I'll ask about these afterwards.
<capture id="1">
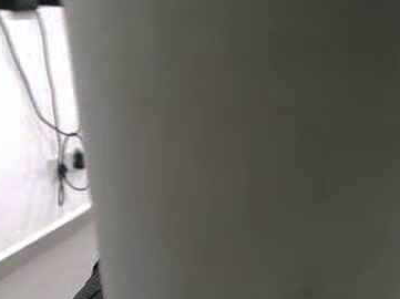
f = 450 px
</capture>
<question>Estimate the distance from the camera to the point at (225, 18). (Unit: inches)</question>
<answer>1.8 inches.</answer>
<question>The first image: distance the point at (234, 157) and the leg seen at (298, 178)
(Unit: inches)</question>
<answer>0.3 inches.</answer>
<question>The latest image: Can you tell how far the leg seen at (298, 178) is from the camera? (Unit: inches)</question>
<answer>1.8 inches.</answer>
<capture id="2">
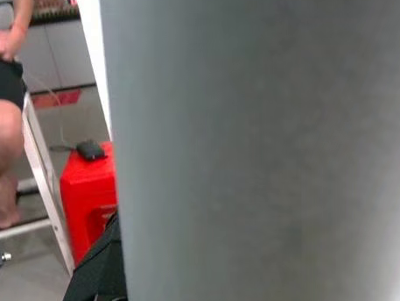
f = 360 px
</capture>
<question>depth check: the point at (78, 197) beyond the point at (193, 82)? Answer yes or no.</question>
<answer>Yes.</answer>
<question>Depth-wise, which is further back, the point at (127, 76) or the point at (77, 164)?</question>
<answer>The point at (77, 164).</answer>
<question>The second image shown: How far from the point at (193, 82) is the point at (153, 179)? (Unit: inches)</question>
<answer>0.6 inches.</answer>
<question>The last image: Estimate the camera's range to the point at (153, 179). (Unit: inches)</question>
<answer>2.1 inches.</answer>
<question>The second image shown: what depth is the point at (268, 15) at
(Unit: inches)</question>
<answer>1.7 inches.</answer>
